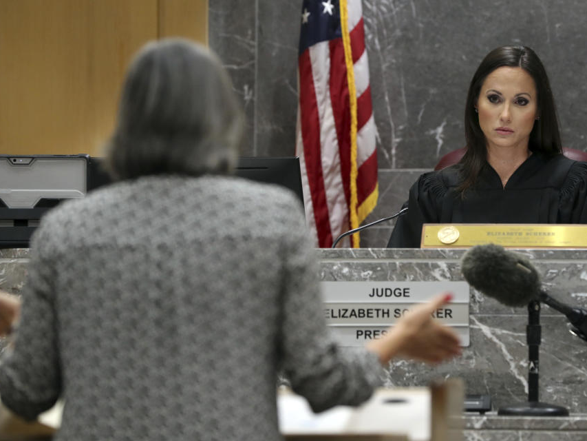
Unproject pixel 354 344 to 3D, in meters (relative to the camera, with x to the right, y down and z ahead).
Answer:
(0.17, 0.35, 5.34)

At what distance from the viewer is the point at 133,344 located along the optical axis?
8.65ft

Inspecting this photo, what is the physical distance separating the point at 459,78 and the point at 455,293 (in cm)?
560

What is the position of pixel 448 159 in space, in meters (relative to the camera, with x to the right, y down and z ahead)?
(0.70, -0.28, 8.57)

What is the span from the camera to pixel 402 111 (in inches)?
431

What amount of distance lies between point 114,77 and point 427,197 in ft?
14.0

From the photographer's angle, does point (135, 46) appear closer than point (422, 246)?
No

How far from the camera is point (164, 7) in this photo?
11458 millimetres

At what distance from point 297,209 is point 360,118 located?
7.63 meters

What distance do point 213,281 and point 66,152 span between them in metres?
8.84

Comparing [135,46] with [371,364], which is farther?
[135,46]

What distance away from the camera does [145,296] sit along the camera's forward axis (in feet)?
8.65

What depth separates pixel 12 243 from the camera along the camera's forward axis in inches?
248

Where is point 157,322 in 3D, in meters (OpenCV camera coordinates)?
(-0.19, 0.14, 2.62)

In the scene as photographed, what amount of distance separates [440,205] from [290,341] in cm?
491

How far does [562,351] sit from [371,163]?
5.17m

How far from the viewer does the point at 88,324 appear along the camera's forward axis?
8.76 feet

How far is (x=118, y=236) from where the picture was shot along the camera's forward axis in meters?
2.68

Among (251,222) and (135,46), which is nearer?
(251,222)

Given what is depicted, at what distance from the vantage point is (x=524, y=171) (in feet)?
24.5

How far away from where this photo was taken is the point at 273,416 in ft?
8.93

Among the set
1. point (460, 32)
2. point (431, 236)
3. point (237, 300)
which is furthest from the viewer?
point (460, 32)

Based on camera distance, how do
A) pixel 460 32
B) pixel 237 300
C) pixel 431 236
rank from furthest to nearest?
1. pixel 460 32
2. pixel 431 236
3. pixel 237 300
